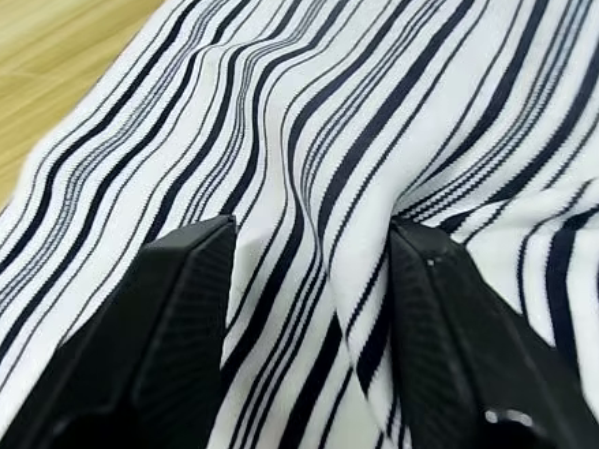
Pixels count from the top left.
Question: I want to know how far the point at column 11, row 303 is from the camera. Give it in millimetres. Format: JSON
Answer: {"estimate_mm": 127}

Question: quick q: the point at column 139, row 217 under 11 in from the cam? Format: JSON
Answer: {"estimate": true}

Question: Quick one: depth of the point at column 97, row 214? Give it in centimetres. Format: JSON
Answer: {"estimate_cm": 13.5}

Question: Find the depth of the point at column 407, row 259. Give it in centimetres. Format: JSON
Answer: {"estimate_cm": 7.3}

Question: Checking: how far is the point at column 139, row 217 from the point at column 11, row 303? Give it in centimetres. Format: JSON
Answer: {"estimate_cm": 4.4}

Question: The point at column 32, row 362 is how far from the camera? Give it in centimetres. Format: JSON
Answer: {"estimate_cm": 11.9}

